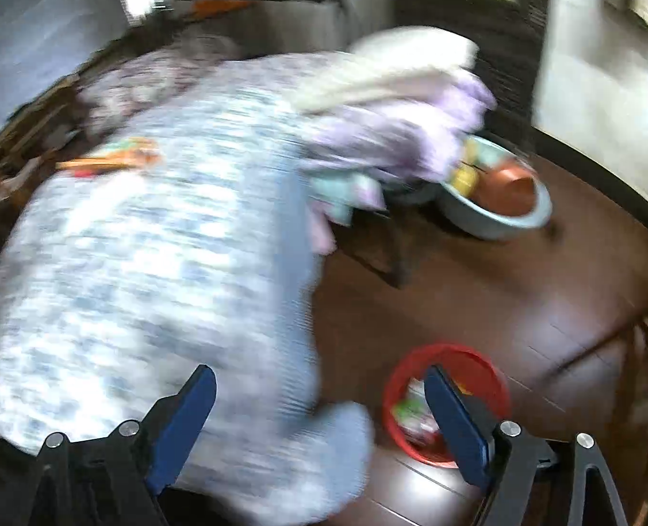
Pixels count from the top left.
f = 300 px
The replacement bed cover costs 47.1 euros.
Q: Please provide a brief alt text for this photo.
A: A blurred view of a bedroom with a patterned bed cover, a pile of fabrics and containers on a dark floor.
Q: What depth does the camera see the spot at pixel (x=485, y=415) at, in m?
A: 0.075 meters
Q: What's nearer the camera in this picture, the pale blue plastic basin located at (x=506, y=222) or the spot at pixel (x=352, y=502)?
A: the spot at pixel (x=352, y=502)
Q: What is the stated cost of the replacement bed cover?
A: 47.1 euros.
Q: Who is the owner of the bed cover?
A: The photo cannot show that.
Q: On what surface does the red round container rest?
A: On the dark brown floor.
